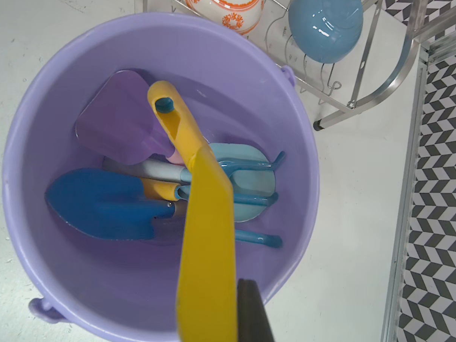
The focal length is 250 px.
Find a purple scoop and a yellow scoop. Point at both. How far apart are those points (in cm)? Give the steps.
Purple scoop: pixel (118, 127), depth ≈ 22.5 cm
Yellow scoop: pixel (217, 326), depth ≈ 6.8 cm
Difference across the image ≈ 11.0 cm
Depth difference = 22.5 - 6.8 = 15.7 cm
Distance = √(difference across the image² + depth difference²) = √(11.0² + 15.7²) = 19.2 cm
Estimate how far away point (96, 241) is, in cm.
20.2
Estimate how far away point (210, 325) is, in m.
0.07
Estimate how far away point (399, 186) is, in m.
0.47
